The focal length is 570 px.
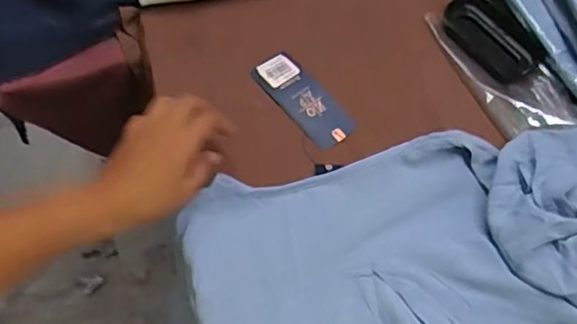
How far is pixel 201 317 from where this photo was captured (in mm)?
482

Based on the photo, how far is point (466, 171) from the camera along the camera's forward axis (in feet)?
1.79

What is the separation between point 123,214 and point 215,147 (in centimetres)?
12.0

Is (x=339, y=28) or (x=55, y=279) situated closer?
(x=339, y=28)

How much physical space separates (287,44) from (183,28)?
11.6 centimetres

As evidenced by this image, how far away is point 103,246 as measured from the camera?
1335 millimetres

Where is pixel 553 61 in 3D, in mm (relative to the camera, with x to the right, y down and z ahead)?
(285, -108, 607)

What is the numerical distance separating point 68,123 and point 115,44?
106mm

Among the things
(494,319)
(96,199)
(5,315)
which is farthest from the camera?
(5,315)

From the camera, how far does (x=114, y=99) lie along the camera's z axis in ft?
2.10

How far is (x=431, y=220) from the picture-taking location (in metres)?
0.53

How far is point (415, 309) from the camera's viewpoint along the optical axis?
485 millimetres

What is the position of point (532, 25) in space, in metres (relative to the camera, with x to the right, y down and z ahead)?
(0.268, -0.151, 0.624)

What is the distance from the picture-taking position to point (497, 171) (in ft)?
1.74

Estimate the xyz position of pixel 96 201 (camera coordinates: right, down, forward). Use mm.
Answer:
(-144, 29, 423)

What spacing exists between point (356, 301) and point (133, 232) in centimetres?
100.8

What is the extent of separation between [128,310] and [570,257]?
1104mm

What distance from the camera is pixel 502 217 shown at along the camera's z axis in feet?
1.67

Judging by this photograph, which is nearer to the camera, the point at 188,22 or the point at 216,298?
the point at 216,298

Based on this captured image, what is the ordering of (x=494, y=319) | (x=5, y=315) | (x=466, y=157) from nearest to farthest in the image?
(x=494, y=319), (x=466, y=157), (x=5, y=315)

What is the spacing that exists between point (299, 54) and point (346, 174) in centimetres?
16.9

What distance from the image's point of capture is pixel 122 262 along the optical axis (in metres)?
1.40

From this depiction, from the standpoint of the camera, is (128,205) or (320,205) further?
(320,205)
